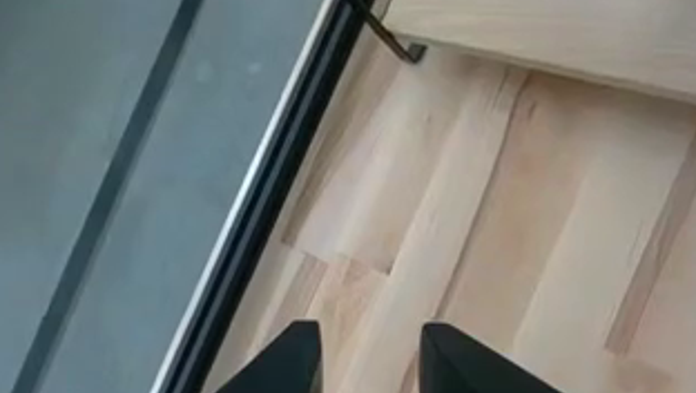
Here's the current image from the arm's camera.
- the spot at pixel 601,144 depth: 0.42 m
- nearer to lens (the spot at pixel 52,112 / the spot at pixel 389,123): The spot at pixel 389,123
- nearer of the spot at pixel 72,320 and the spot at pixel 503,79: The spot at pixel 503,79
- the spot at pixel 360,146 depth: 0.49 m
